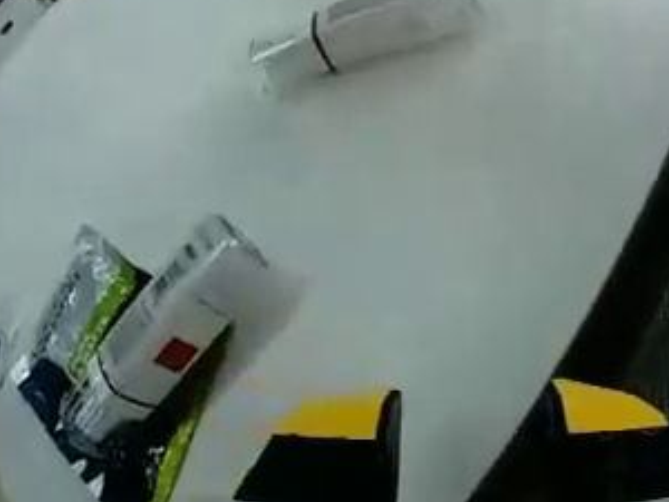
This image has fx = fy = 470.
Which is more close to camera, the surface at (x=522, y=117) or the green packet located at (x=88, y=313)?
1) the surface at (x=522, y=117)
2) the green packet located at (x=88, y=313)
1)

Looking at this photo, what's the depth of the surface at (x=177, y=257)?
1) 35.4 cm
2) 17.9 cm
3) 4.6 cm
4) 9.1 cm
2)

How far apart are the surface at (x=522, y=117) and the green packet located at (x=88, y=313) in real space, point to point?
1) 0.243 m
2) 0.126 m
1)

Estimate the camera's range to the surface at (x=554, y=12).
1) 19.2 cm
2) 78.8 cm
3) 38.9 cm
1)

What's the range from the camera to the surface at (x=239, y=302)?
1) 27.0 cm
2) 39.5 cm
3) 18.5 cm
3)

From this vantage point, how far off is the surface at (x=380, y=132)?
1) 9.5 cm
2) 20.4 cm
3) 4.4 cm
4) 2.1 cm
2)

